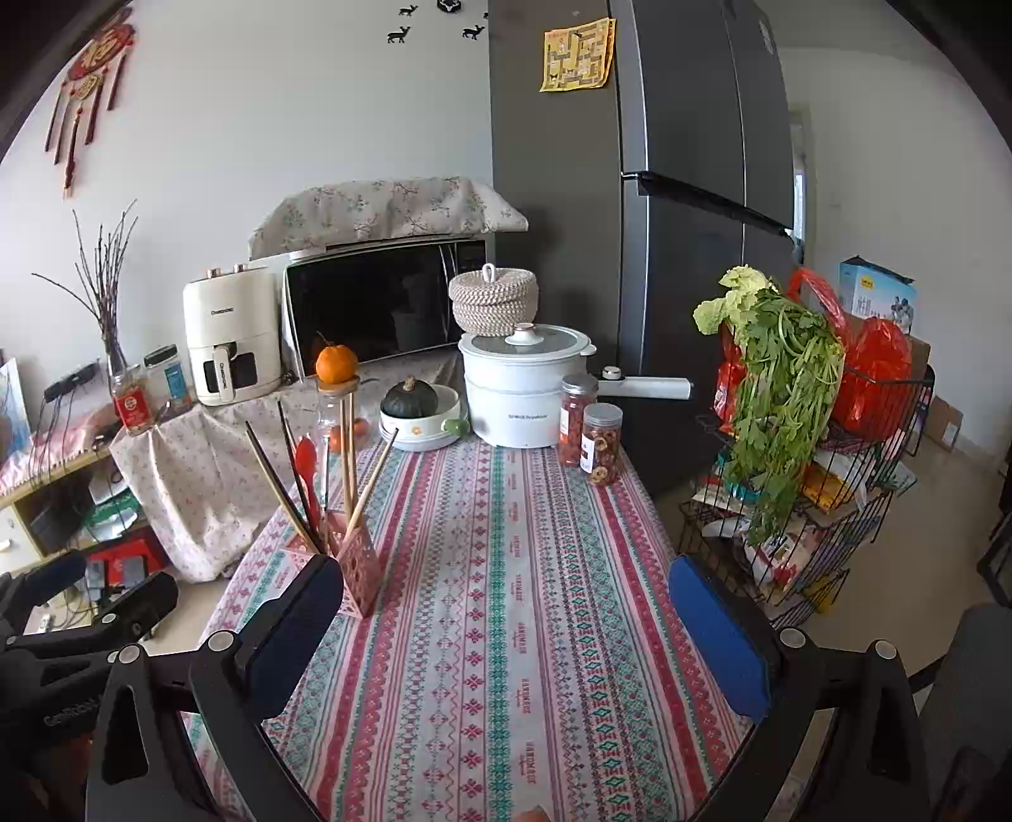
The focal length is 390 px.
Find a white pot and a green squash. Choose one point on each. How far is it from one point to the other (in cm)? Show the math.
White pot: pixel (525, 392), depth ~ 62.7 cm
Green squash: pixel (412, 405), depth ~ 67.7 cm
Gap across the image ~ 20.0 cm
Depth gap = 67.7 - 62.7 = 5.0 cm
Total distance = sqrt(gap across the image**2 + depth gap**2) = sqrt(20.0**2 + 5.0**2) = 20.6 cm
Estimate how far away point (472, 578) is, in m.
0.452
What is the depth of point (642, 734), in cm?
25.7
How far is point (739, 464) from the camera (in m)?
0.385
